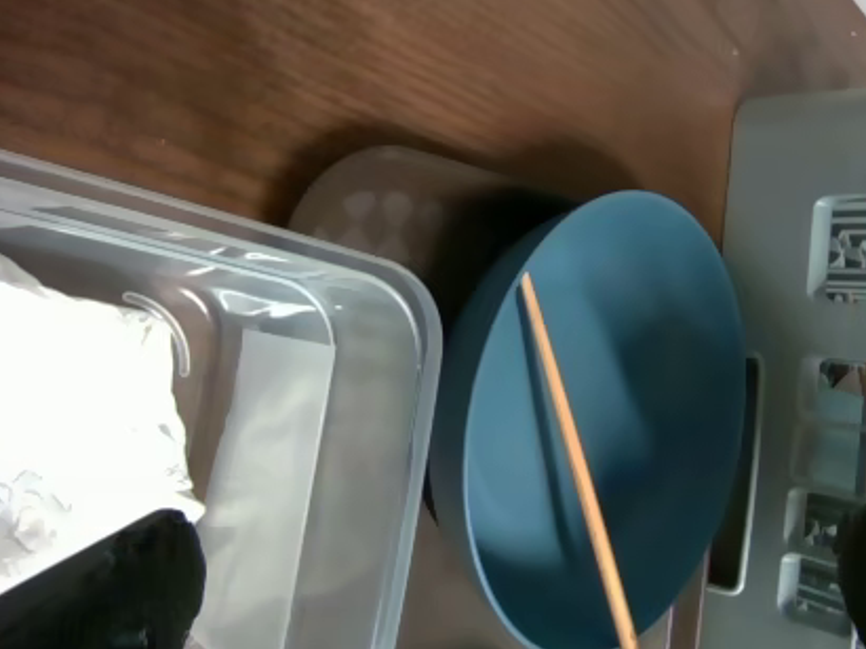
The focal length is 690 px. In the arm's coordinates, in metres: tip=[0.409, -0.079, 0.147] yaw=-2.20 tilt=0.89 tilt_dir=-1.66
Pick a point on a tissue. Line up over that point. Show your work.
Tissue: at (11, 433)
Where the gripper would land: (151, 401)
Gap right in the picture ~ -0.034 m
Gap up in the picture ~ -0.001 m
Picture right, in the arm's axes = (cos(yaw), sin(yaw)) = (cos(-2.20), sin(-2.20)) = (-0.589, -0.808)
Picture up, in the arm's axes = (-sin(yaw), cos(yaw)) = (0.808, -0.589)
Move = gap right * picture right + gap up * picture up = -0.034 * (-0.589, -0.808) + (-0.001) * (0.808, -0.589) = (0.019, 0.028) m
Goal = tip + move = (0.409, -0.079) + (0.019, 0.028) = (0.428, -0.051) m
Distance to move = sqrt(0.019**2 + 0.028**2) = 0.034 m
Already lined up (within 0.02 m)? 0.034 >= 0.02, so no
